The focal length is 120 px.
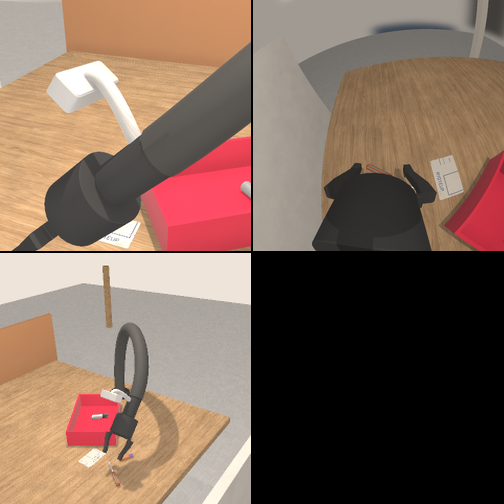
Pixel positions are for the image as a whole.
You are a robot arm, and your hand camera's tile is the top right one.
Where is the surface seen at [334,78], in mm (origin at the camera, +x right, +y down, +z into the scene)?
(-772, -786, 1845)

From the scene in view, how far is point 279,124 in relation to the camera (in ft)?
1.153

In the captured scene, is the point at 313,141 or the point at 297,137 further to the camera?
the point at 313,141

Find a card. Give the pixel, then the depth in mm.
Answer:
[446, 177], 194 mm

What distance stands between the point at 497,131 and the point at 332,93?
69.05 inches

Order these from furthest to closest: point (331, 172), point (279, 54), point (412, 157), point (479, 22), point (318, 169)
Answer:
point (479, 22) > point (318, 169) > point (279, 54) > point (331, 172) > point (412, 157)

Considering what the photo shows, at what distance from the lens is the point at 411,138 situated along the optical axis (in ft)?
0.865

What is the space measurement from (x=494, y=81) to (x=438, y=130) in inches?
15.44

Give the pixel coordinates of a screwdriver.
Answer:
[377, 170]

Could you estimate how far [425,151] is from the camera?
23.8 centimetres

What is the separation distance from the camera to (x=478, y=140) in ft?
0.701

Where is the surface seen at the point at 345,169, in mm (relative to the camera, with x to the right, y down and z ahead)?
(-79, 101, 259)

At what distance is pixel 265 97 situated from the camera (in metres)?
0.286

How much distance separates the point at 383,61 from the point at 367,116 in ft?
5.858

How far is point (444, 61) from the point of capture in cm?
42.6

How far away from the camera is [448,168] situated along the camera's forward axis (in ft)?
0.667

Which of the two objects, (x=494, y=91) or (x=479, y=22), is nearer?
(x=494, y=91)

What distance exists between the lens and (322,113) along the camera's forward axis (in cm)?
67.4

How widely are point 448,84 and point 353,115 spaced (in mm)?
325
